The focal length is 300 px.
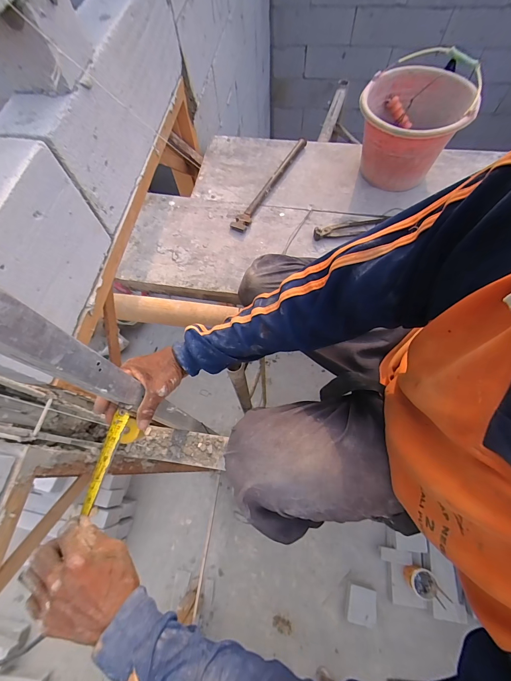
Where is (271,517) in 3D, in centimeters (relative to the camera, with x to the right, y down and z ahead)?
(1.9, 21.7, 37.2)

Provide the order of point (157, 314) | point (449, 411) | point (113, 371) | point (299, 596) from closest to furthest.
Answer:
1. point (449, 411)
2. point (113, 371)
3. point (157, 314)
4. point (299, 596)

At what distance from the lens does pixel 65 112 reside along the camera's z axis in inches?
17.86

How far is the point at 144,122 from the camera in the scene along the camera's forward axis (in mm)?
674

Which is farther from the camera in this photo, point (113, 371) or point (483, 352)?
point (113, 371)

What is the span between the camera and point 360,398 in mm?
450

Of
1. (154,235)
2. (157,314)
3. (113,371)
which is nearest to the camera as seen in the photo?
(113,371)

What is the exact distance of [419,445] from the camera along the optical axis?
0.313 metres

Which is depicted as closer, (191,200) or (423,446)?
(423,446)

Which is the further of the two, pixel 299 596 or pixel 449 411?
pixel 299 596

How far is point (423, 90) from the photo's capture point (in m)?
0.816

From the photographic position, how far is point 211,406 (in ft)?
8.993

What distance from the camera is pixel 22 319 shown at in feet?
0.775

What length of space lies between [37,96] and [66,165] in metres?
0.106

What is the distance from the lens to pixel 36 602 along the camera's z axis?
32.1 cm

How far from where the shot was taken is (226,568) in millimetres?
2308

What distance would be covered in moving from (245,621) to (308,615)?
0.456 metres

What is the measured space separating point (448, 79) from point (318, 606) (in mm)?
2976

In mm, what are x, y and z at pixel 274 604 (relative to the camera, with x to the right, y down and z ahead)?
(136, 1934, 2213)

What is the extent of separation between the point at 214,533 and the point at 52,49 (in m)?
2.758

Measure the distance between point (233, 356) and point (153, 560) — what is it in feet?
8.427

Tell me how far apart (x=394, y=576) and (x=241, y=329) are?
2.626 meters

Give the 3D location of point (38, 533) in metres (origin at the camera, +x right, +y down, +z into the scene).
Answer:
(-0.380, 0.338, 0.530)
